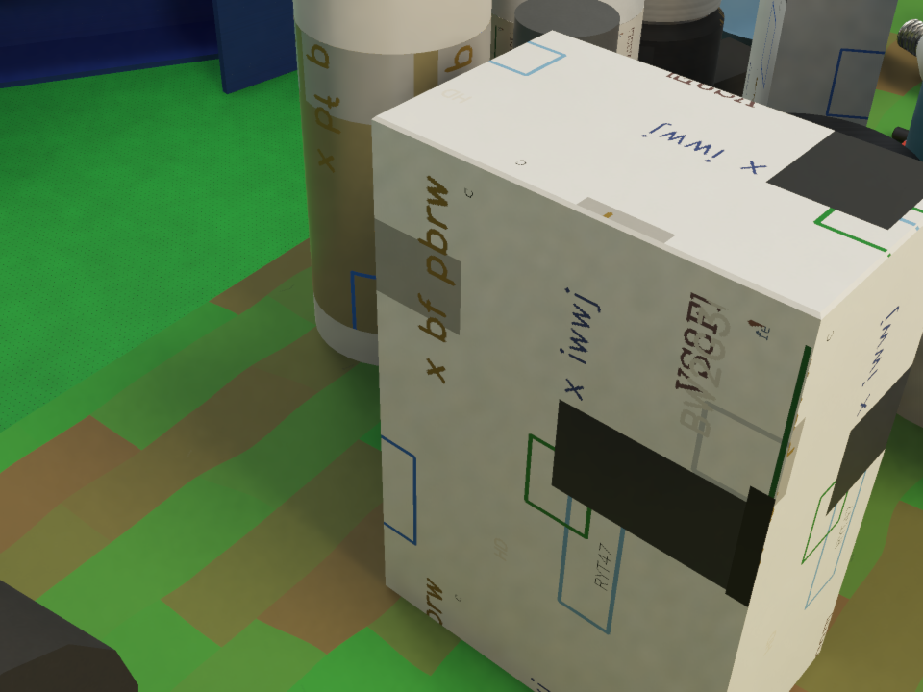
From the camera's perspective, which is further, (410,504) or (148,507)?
(148,507)

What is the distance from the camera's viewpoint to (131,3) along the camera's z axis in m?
2.285

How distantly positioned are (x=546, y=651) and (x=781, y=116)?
0.499 ft

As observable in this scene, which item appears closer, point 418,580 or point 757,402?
point 757,402

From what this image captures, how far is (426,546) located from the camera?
13.43 inches

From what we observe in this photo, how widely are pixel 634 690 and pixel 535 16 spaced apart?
0.608 ft

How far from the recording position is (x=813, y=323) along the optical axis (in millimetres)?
215

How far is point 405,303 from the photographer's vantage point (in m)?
0.294

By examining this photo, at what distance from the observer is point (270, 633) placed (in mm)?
353

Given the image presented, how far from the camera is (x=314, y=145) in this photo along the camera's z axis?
1.344 feet

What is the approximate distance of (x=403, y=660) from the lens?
0.347 meters

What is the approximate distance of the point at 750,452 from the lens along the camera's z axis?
240 mm

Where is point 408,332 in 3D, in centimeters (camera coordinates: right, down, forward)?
(-1.3, -0.3, 29.9)

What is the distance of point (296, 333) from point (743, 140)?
0.243m

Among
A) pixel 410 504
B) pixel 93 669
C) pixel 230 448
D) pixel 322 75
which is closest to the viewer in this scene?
pixel 93 669

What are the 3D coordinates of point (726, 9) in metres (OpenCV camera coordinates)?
(0.156, -0.198, 0.707)

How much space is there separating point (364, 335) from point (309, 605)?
11.7 cm
